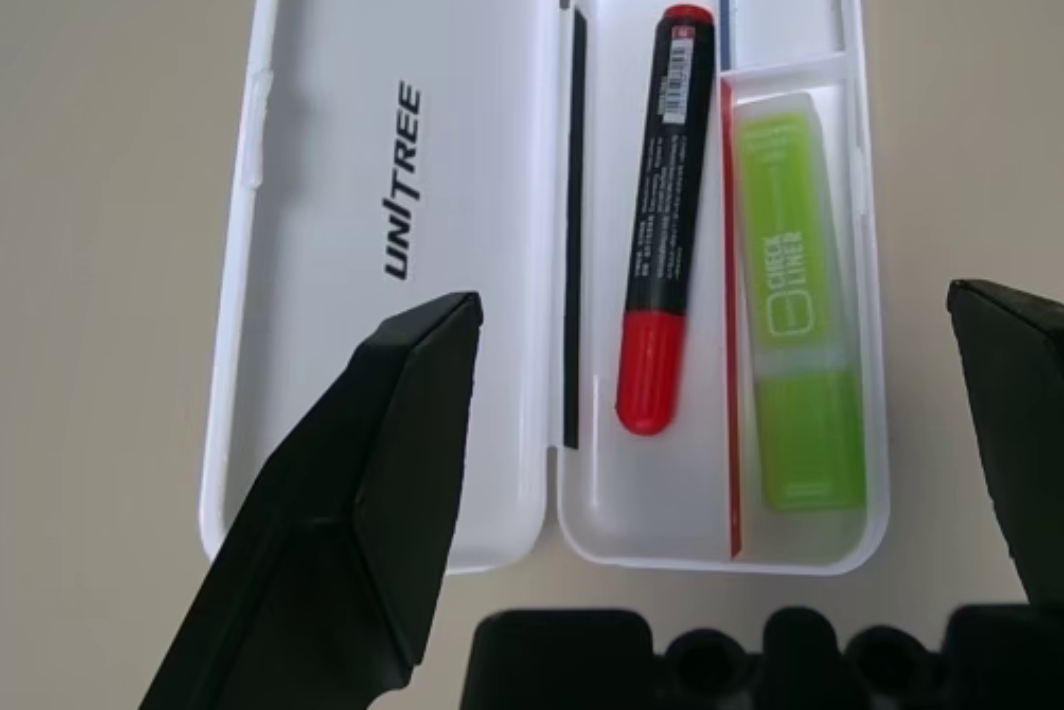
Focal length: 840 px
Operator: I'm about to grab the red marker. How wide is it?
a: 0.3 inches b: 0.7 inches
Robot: b
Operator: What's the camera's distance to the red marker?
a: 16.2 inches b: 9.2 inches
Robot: b
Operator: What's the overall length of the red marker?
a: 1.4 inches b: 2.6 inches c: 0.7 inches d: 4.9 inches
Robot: d
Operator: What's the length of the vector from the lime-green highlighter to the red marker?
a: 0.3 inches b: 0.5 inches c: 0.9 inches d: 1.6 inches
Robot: d
